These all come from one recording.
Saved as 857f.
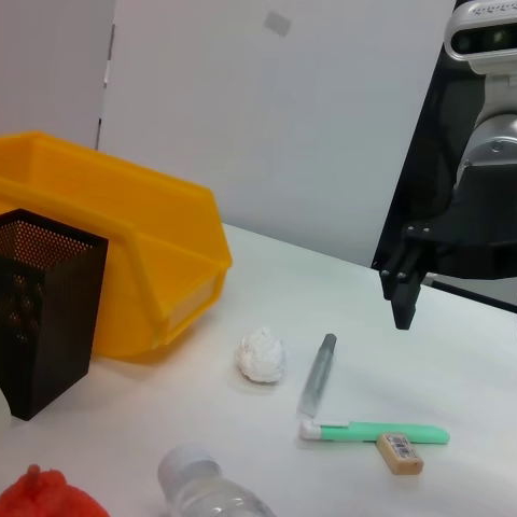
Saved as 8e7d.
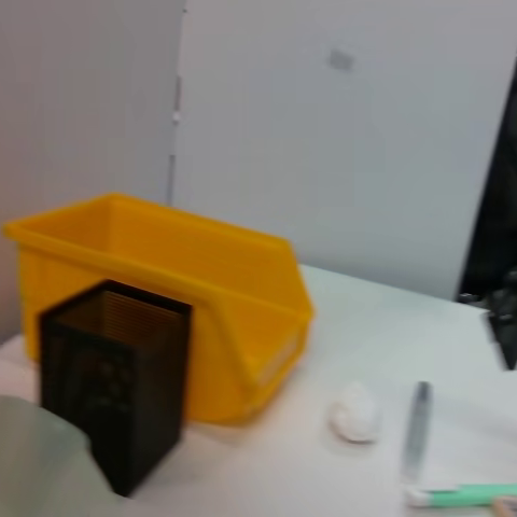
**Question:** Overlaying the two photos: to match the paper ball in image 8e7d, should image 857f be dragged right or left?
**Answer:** right

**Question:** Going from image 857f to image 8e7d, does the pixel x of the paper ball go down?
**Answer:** no

